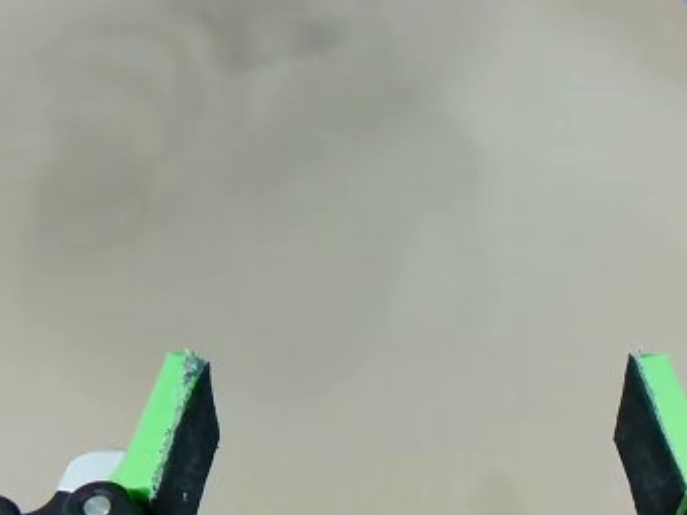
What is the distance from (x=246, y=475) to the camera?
0.369m

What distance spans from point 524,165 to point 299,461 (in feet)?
0.746

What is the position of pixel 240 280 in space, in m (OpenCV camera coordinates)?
(-0.058, 0.013, 0.405)

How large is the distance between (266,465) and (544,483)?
152mm

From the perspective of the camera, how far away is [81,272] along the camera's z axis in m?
0.398

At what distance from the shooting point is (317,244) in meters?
0.416

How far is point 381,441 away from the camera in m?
0.381

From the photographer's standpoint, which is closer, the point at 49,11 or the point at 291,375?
the point at 291,375

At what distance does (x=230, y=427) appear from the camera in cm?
37.7

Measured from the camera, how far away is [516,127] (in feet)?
1.492

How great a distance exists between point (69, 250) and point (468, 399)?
0.242 m

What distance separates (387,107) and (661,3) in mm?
252

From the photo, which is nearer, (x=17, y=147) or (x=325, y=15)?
(x=17, y=147)

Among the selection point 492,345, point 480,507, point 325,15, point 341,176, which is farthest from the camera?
point 325,15

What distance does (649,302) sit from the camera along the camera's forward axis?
0.421m

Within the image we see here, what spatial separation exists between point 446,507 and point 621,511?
10.3cm

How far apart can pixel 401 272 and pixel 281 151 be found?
10.4 cm

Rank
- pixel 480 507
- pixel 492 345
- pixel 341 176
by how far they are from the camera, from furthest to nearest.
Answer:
pixel 341 176 → pixel 492 345 → pixel 480 507

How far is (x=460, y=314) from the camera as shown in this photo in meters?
0.409

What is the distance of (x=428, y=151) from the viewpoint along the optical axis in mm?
442

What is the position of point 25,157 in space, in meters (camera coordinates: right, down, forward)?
(-0.199, -0.059, 0.418)

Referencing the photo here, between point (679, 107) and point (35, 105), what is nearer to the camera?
point (35, 105)

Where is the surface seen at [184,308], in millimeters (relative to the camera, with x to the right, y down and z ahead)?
(-88, 29, 396)
